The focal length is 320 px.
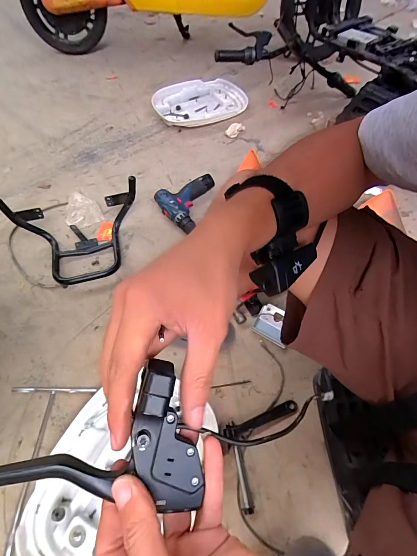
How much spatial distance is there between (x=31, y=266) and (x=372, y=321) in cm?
81.3

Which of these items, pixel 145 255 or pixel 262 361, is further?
pixel 145 255

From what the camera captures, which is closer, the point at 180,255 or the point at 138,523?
the point at 138,523

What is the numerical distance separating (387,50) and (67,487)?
52.91 inches

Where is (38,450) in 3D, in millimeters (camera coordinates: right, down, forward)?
(-331, 334, 624)

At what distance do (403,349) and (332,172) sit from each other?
215mm

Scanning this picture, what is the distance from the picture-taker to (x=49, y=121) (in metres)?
1.226

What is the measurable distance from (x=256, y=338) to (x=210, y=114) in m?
0.987

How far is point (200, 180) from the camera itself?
991mm

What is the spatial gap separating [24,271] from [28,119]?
2.481 ft

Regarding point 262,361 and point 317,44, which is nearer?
point 262,361

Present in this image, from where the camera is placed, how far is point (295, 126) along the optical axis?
1.273 meters

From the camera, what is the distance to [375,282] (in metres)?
0.363

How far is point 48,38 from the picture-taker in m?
1.521

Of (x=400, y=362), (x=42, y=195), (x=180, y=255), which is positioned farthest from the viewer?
(x=42, y=195)

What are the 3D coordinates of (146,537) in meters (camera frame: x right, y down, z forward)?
(-0.032, 0.132, 0.167)

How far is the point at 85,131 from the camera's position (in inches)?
47.69

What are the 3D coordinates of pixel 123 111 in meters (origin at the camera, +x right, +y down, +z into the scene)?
(-0.353, -0.689, 1.296)

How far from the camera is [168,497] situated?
7.78 inches

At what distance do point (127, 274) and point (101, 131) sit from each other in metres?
0.693

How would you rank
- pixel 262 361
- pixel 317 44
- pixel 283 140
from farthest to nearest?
pixel 317 44, pixel 283 140, pixel 262 361

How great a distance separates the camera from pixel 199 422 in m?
0.204

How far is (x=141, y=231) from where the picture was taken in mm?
925
